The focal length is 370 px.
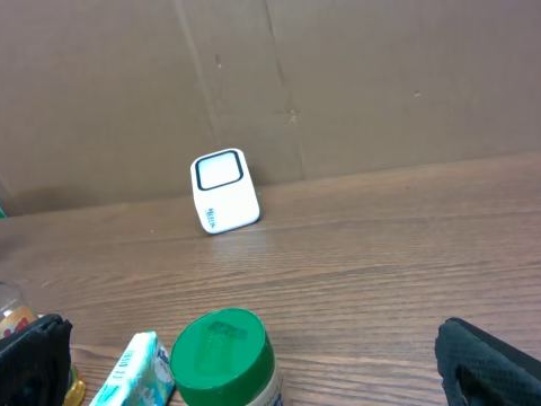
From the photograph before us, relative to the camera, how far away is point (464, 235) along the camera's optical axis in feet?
1.350

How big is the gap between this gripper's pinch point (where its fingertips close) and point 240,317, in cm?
16.6

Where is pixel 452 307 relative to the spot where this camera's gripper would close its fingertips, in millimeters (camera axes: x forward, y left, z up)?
(230, -163, -58)

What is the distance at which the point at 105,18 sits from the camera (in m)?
0.606

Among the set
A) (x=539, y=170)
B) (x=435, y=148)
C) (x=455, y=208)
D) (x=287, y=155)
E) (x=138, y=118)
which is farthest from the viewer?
(x=138, y=118)

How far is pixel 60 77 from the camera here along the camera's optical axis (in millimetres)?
697

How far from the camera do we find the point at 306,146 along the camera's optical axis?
62.6cm

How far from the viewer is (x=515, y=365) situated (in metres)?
0.069

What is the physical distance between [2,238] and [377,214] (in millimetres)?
779

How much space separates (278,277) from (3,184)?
0.870 metres

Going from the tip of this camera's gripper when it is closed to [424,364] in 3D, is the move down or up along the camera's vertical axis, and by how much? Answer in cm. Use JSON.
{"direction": "down", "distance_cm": 9.0}

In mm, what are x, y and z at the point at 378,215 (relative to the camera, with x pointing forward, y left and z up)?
(489, -143, -17)

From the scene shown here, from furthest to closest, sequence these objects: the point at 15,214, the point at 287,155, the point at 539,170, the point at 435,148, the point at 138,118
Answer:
the point at 15,214 → the point at 138,118 → the point at 287,155 → the point at 435,148 → the point at 539,170

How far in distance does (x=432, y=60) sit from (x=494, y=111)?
0.390 ft

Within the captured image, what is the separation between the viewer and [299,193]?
2.020 feet

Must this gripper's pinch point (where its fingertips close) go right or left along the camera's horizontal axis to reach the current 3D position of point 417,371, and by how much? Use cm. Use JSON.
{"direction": "right", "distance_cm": 11.4}

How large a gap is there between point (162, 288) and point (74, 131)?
0.483 m

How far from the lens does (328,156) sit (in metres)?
0.626

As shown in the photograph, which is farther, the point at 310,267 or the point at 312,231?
the point at 312,231

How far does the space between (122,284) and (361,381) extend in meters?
0.342

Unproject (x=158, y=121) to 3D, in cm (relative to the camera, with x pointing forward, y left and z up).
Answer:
(68.2, 21.1, 15.4)

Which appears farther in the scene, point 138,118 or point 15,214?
point 15,214

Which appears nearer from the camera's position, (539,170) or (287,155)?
(539,170)

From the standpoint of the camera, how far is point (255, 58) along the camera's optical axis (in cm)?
57.5

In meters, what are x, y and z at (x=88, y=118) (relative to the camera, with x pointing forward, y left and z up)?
(0.729, 0.369, 0.170)

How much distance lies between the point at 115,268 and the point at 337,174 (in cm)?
39.1

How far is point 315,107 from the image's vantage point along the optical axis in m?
0.591
